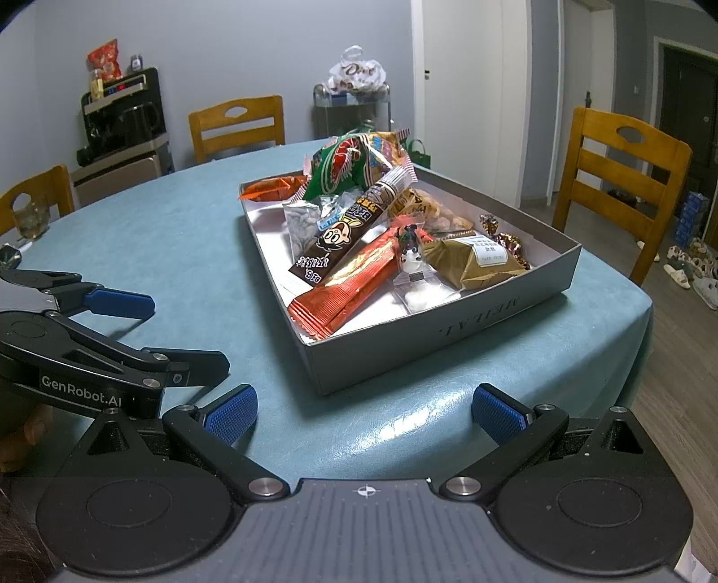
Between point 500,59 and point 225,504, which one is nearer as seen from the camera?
point 225,504

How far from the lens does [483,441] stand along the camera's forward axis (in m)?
0.14

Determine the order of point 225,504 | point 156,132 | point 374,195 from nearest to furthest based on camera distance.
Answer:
point 225,504 → point 374,195 → point 156,132

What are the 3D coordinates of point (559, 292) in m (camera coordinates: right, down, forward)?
(0.133, -0.011, 0.202)

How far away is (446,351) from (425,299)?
0.04 m

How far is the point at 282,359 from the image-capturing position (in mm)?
179

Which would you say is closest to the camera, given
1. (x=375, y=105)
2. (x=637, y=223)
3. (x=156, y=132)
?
(x=637, y=223)

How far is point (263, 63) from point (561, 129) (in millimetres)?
2383

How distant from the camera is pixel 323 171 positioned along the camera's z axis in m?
0.30

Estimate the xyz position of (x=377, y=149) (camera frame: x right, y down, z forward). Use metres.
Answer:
(0.010, -0.149, 0.288)

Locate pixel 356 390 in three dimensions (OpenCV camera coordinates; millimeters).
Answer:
(-5, 39, 156)

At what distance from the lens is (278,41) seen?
45.76 inches

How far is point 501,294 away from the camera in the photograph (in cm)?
16.5

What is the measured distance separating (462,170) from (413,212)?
2167mm

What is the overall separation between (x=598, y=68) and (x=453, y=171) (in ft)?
6.80

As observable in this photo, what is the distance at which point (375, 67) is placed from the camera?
1226 millimetres

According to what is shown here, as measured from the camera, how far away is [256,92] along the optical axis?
1283 mm

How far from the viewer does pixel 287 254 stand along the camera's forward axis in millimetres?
263

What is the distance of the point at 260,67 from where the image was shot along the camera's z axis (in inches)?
47.62

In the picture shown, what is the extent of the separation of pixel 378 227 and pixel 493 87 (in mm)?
2308

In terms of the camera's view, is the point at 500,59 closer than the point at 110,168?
No

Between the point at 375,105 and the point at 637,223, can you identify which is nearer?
the point at 637,223

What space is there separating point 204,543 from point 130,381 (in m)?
0.08
